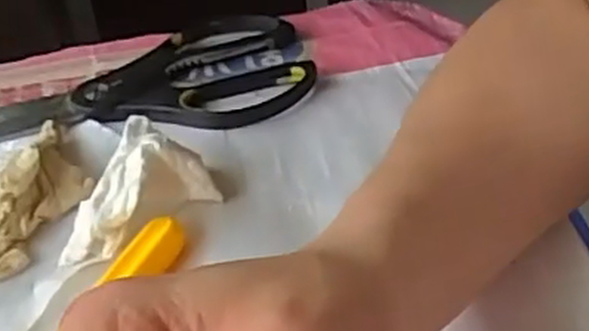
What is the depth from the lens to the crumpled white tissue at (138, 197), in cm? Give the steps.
Edges: (58, 263), (213, 181)
Physical span parallel to the image plane ~ 8.0 cm
Apparent span = sqrt((213 - 58)**2 + (263 - 181)**2) = 175 px
Focal length ~ 830 px
Distance = focal length * physical span / apparent span = 830 * 8.0 / 175 = 37.9 cm
